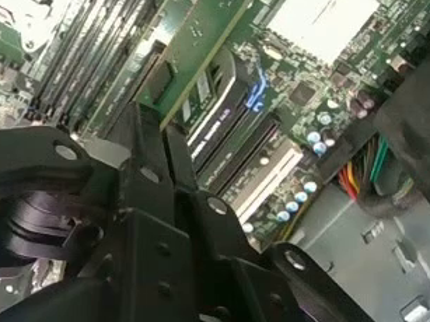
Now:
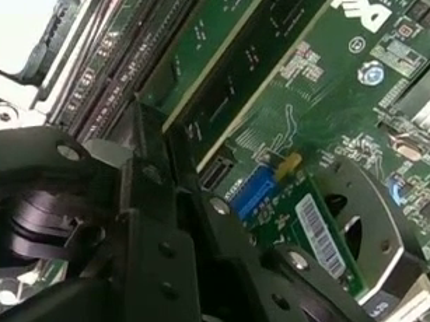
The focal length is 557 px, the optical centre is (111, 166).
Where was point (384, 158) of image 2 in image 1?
[261, 59]
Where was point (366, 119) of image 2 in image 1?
[246, 31]
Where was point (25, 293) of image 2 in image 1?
hidden
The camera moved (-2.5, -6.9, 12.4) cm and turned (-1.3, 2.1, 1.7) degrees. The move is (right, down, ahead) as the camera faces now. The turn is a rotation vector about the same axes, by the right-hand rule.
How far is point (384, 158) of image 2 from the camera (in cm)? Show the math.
Same point in image 1: (261, 59)
Lens distortion: small
With the camera's turn undone = (261, 59) rotated by (1.3, -2.1, -1.7) degrees = (237, 43)
Disparity in x = 237 − 384 = -147 px
Pixels from centre = 237 − 111 = 126 px
Depth = (focal length × move right − pixels from centre × move ahead) ÷ disparity = (557 × (-2.5) − 126 × 12.4) ÷ (-147) = (-1392.5 − 1562.4) ÷ (-147) = -2954.9 ÷ (-147) = 20.1 cm
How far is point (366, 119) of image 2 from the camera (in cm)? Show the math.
Same point in image 1: (246, 31)
Lens distortion: small
With the camera's turn undone = (246, 31) rotated by (1.3, -2.1, -1.7) degrees = (221, 15)
Disparity in x = 221 − 366 = -145 px
Pixels from centre = 221 − 111 = 110 px
Depth = (focal length × move right − pixels from centre × move ahead) ÷ disparity = (557 × (-2.5) − 110 × 12.4) ÷ (-145) = (-1392.5 − 1364) ÷ (-145) = -2756.5 ÷ (-145) = 19.0 cm
